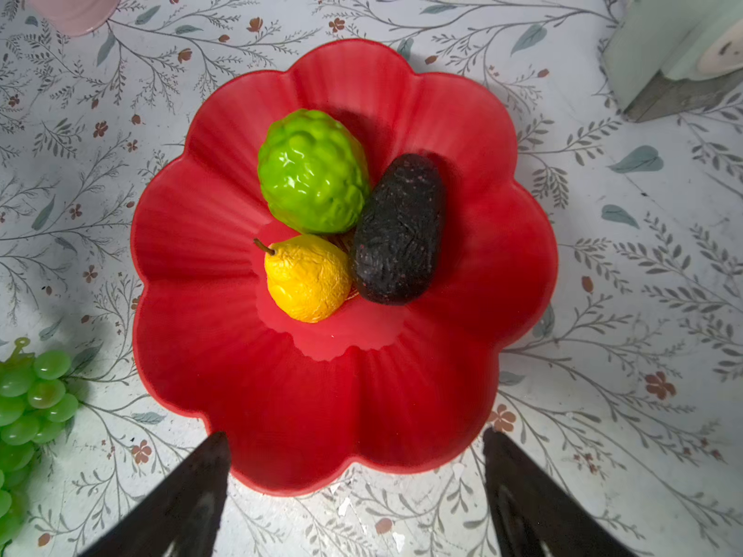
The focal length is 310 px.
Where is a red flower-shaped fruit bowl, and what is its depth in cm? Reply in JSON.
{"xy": [370, 387], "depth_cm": 19.3}
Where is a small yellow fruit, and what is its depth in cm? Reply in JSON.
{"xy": [305, 263], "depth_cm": 17.7}
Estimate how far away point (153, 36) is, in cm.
31.5
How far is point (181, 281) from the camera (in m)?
0.21
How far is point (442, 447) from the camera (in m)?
0.15
